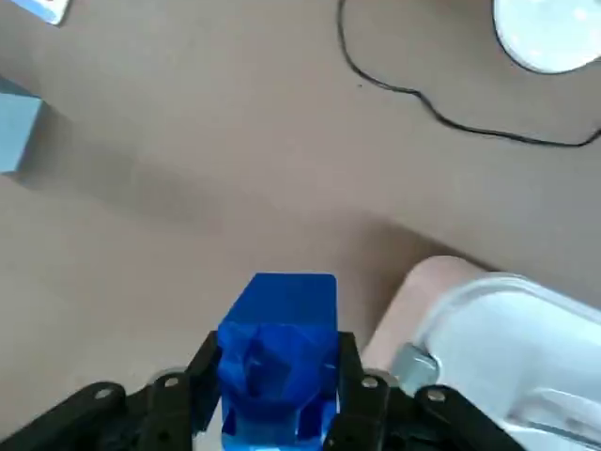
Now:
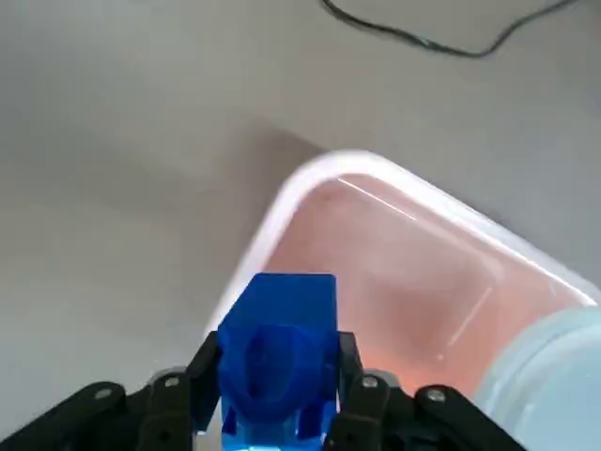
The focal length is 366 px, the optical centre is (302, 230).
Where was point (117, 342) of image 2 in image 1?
hidden
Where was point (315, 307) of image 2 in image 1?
on the gripper
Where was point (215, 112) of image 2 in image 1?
[332, 212]
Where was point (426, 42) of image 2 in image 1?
[527, 139]
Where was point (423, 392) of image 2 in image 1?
on the gripper
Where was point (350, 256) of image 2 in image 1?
hidden
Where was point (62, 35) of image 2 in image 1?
[204, 158]
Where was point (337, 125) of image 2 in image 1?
[442, 216]
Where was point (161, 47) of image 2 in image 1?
[286, 161]
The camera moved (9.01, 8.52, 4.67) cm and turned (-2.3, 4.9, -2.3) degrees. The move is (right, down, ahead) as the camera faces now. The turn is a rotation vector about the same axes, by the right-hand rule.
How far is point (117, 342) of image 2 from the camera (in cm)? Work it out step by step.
Same point in image 1: hidden, so can't triangulate
Depth by eye ~ 44.5 cm
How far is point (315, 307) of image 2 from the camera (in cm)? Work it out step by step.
Same point in image 1: it moves with the camera, so can't triangulate
Depth by eye ~ 15.7 cm
